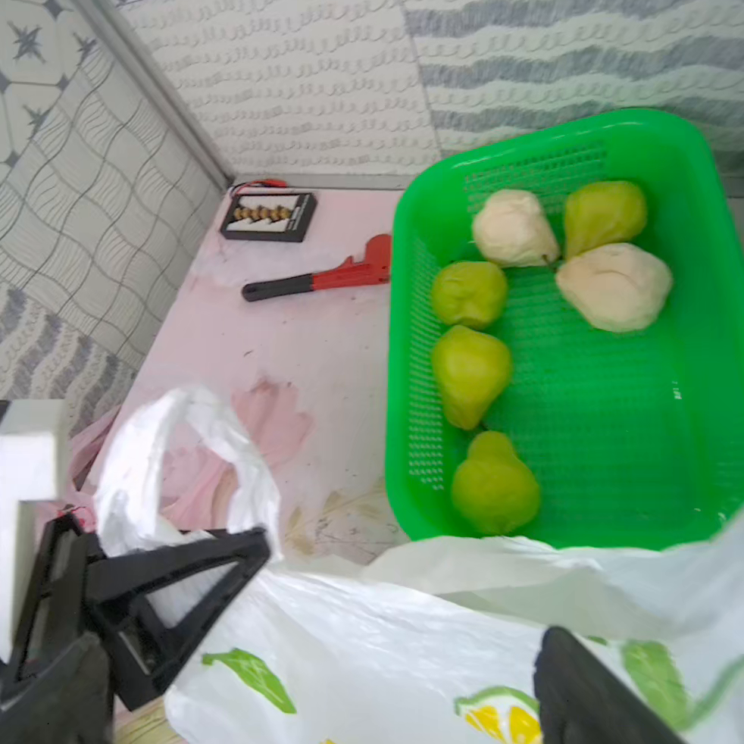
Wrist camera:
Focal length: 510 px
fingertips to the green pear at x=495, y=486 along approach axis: 26.1 centimeters
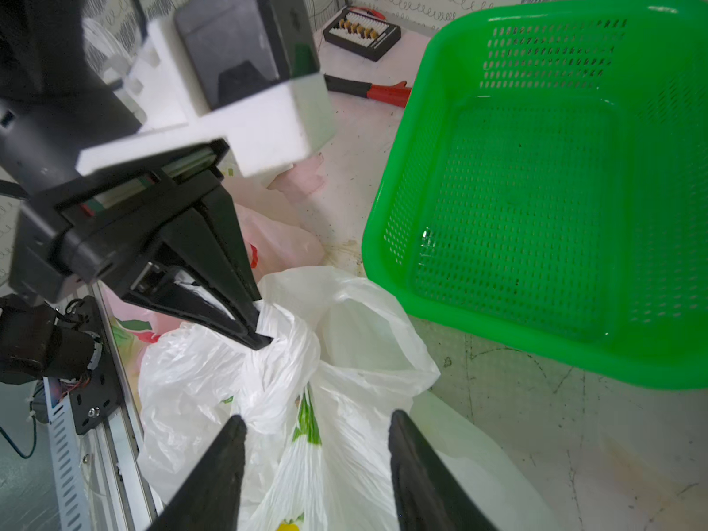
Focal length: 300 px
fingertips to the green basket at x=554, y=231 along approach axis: 24.5 centimeters
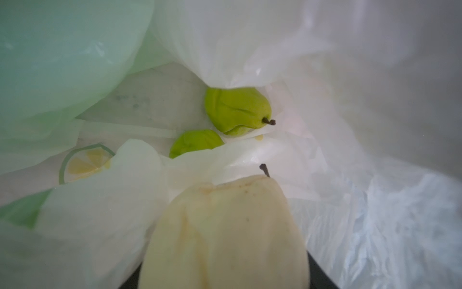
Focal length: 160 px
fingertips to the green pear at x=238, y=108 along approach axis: 11.9 centimeters
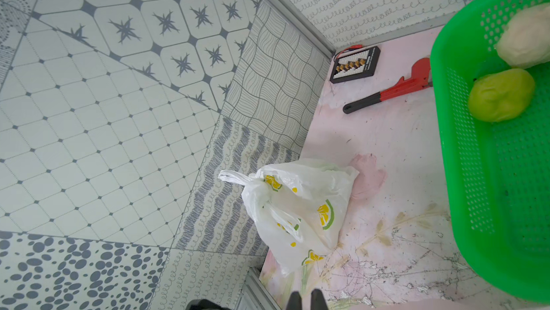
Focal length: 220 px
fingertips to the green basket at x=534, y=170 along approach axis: 21.2 centimeters
